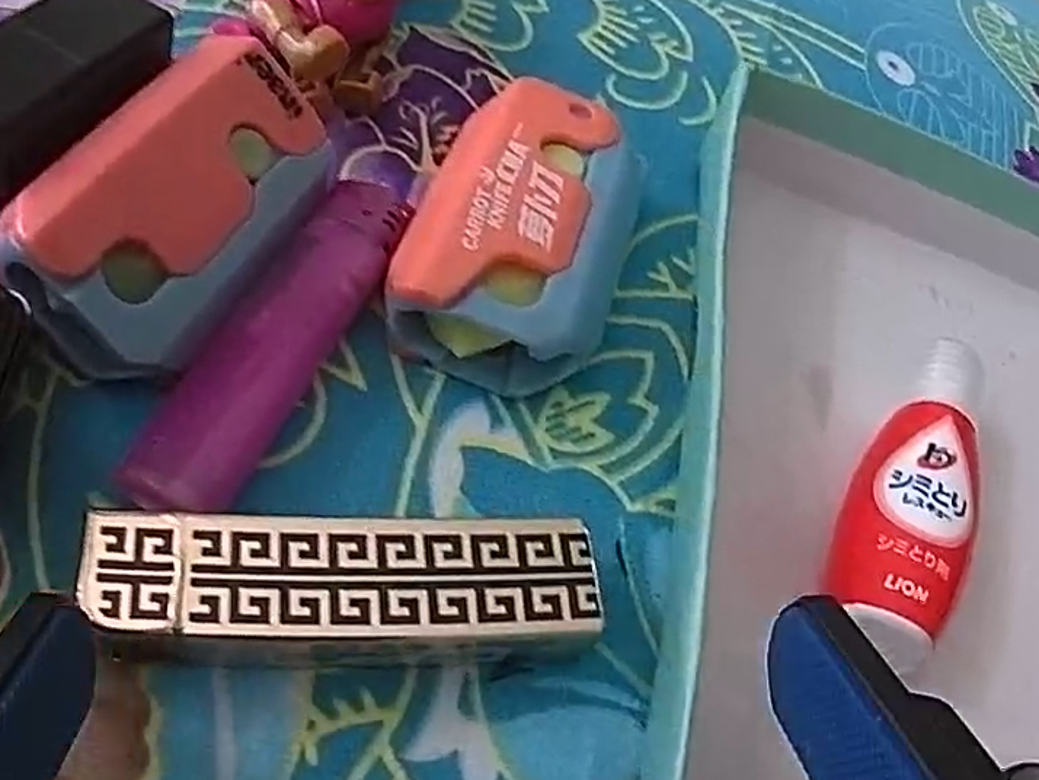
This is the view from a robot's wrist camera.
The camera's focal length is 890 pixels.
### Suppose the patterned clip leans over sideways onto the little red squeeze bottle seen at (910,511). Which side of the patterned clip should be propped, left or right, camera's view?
right

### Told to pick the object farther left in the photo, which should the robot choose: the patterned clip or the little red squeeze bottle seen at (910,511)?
the patterned clip

